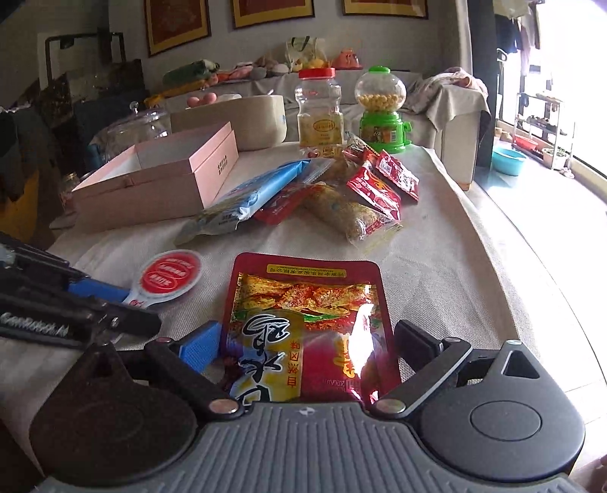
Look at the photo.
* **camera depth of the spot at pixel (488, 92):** 144.3 centimeters
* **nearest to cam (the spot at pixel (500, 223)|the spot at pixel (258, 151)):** The spot at pixel (258, 151)
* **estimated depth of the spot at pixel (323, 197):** 26.0 centimeters
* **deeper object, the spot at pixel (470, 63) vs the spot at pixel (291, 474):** The spot at pixel (470, 63)
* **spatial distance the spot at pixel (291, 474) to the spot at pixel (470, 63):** 214.3 centimeters
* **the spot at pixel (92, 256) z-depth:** 25.4 centimeters
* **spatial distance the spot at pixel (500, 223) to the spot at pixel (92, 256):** 161.0 centimeters
